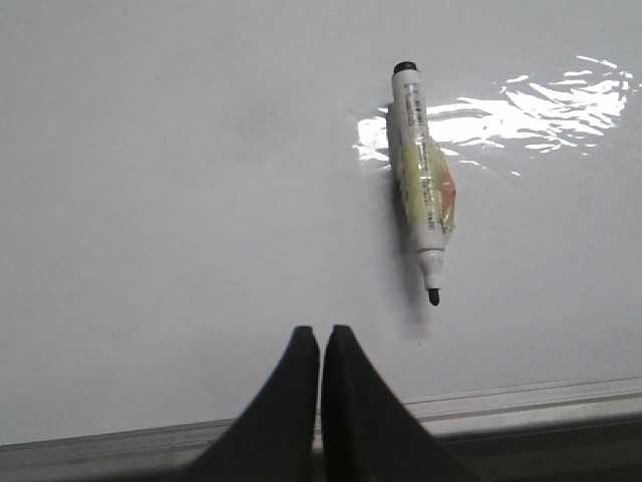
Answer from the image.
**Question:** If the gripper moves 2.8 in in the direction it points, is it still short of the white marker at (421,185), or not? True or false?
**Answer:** true

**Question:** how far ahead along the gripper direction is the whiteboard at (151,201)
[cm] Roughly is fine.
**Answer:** 16

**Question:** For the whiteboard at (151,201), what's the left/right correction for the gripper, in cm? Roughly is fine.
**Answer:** left: 9

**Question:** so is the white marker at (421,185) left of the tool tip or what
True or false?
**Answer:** false

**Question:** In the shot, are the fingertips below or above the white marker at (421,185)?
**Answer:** below

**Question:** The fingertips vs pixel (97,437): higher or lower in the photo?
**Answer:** higher

